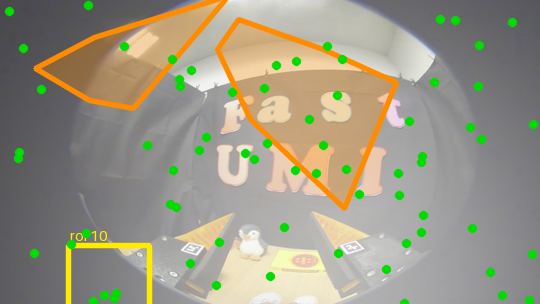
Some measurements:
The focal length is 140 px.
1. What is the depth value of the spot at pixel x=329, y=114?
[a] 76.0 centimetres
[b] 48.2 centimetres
a
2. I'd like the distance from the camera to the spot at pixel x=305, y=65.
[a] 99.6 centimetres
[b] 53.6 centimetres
a
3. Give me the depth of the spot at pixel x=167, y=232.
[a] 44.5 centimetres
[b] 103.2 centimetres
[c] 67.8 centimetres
c
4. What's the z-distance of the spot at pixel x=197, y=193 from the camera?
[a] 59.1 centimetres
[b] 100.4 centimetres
b
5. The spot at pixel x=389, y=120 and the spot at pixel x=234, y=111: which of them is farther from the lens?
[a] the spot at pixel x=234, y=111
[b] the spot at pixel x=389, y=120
a
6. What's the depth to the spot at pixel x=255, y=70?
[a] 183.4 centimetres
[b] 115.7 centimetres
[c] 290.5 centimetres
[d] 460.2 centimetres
b
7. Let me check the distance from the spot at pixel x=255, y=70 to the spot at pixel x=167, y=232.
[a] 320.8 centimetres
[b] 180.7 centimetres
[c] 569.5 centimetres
b
